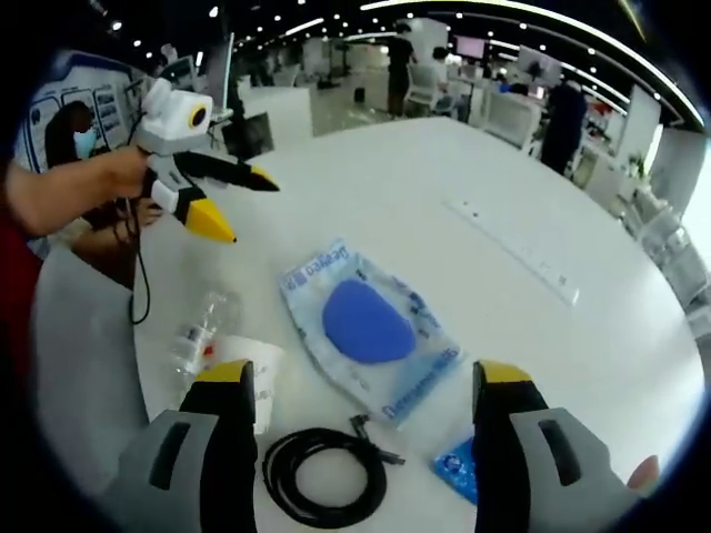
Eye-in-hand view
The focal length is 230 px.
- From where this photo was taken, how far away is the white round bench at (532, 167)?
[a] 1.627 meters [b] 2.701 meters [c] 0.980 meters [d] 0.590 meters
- d
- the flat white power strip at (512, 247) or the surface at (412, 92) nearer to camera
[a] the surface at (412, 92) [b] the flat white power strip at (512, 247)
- b
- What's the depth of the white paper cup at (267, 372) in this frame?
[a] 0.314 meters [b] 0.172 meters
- b
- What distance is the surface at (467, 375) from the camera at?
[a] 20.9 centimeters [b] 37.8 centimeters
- a
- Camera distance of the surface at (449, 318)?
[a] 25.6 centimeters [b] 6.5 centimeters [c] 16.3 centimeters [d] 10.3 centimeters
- a
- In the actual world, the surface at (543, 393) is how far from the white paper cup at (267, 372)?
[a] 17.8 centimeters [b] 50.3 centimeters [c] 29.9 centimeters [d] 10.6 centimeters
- c
